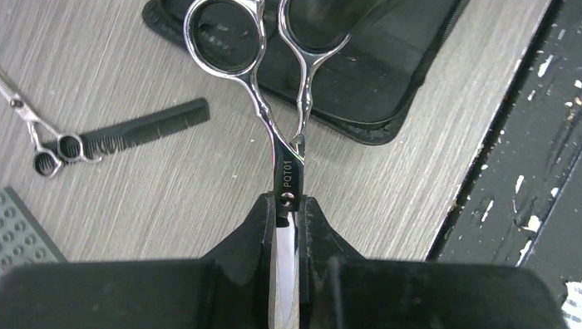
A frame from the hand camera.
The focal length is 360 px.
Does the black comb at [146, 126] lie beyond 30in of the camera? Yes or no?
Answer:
No.
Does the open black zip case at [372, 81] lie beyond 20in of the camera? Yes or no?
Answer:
No.
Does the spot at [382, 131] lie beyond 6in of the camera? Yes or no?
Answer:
Yes.
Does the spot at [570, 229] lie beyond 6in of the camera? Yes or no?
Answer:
Yes.
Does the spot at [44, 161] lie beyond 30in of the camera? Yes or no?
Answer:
No.
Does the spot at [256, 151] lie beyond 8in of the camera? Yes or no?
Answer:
Yes.
